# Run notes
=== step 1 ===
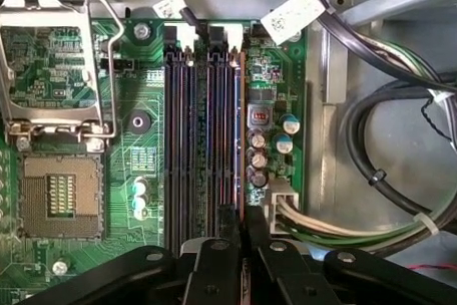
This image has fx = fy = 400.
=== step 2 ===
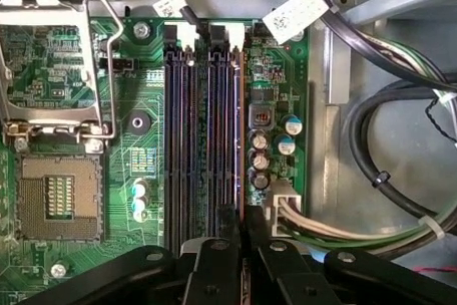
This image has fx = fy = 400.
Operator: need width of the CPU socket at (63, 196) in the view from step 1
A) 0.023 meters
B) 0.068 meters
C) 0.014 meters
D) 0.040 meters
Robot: D
